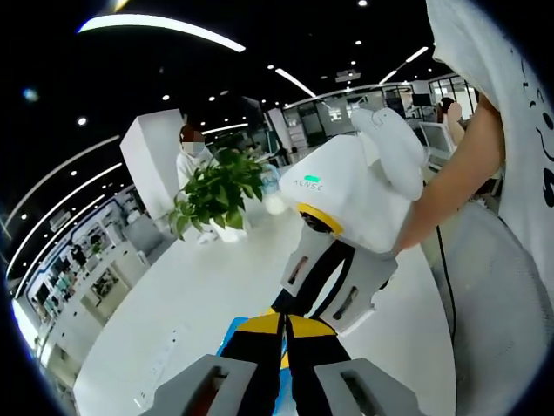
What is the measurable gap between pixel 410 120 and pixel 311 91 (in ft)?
10.257

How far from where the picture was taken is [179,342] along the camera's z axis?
1.068ft

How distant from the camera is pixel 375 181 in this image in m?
0.078

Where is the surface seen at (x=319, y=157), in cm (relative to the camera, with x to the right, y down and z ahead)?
(2.2, -2.7, 9.3)

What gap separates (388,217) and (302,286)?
0.308ft

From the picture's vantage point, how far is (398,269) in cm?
31.0

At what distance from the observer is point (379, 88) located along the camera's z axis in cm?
427.1

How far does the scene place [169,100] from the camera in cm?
292.1

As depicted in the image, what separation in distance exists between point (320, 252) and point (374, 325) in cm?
22.3

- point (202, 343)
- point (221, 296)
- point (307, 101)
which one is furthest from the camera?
point (307, 101)

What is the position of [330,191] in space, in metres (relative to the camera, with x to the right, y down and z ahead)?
(0.024, -0.008, 0.081)

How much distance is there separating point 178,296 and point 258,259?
0.312 metres

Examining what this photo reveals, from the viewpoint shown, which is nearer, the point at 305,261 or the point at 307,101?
the point at 305,261

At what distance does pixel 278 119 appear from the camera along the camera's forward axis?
226.76 inches

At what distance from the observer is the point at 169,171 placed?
8.863 feet

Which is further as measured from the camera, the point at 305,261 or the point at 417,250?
the point at 417,250

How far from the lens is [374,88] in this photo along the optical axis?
4349 mm

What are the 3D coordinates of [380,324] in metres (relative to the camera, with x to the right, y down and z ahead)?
(0.173, 0.194, 0.228)

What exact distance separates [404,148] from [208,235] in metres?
0.845

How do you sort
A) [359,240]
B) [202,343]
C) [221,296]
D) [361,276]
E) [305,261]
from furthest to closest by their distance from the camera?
[221,296] → [202,343] → [305,261] → [361,276] → [359,240]

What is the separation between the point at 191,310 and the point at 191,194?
388mm

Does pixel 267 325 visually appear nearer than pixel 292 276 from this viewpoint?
Yes

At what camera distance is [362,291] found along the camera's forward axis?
0.109 meters
